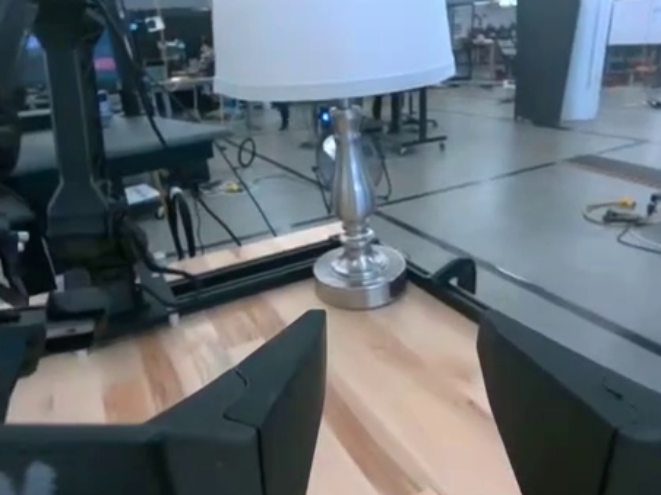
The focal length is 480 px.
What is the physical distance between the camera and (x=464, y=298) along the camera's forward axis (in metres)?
0.582

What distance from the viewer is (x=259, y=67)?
445 millimetres

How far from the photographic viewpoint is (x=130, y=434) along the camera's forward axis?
0.119 feet

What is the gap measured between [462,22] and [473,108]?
1057 millimetres

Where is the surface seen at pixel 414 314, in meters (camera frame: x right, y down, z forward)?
(0.105, 0.083, 0.585)

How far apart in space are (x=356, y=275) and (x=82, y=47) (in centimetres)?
39.3

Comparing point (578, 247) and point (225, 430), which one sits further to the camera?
point (578, 247)

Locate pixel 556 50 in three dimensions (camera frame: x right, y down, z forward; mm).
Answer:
(2449, -2139, 4960)

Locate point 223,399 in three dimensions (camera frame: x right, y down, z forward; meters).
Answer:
(-0.014, 0.021, 0.065)

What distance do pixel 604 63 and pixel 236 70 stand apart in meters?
5.771

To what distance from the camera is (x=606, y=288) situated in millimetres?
2225

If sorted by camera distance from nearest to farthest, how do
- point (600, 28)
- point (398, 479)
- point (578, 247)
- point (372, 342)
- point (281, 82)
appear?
point (398, 479) < point (281, 82) < point (372, 342) < point (578, 247) < point (600, 28)

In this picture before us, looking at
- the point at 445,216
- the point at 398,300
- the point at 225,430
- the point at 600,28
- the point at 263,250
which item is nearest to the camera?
the point at 225,430

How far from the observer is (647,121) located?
16.694 ft

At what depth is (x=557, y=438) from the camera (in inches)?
2.78

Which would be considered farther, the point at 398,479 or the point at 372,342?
the point at 372,342

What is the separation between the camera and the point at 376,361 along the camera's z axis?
506 millimetres

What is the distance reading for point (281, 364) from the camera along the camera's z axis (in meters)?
0.077

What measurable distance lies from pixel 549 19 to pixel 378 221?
3496 millimetres

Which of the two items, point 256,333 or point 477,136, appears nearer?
point 256,333

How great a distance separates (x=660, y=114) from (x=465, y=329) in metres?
5.956

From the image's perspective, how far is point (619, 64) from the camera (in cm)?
491.8

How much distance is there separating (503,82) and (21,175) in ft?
19.126
